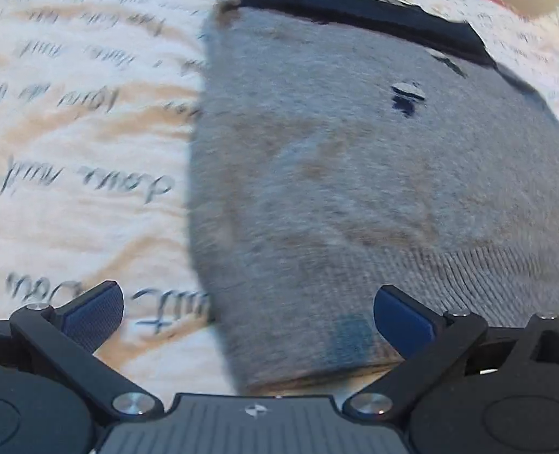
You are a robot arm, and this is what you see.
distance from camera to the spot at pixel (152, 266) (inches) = 6.4
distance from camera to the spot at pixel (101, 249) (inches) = 6.3
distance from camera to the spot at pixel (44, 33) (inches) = 10.3
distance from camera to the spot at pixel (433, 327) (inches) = 4.0
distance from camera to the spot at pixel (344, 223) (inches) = 7.9
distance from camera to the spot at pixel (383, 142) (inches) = 10.3
